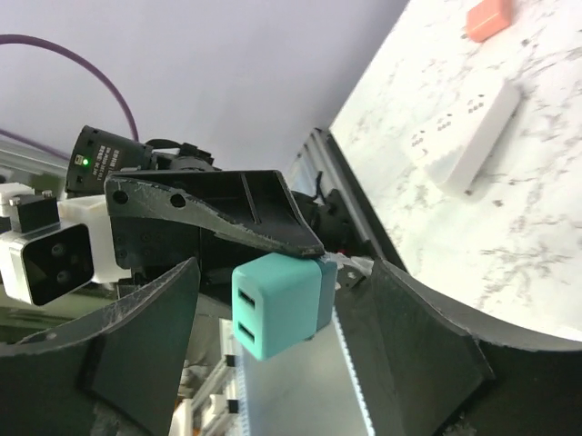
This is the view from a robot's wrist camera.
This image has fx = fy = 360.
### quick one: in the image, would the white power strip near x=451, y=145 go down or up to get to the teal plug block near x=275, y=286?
down

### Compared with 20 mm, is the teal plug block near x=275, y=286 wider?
yes

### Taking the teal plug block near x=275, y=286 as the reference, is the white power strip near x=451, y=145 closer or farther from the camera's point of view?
farther

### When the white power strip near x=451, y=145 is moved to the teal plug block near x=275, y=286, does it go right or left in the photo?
left

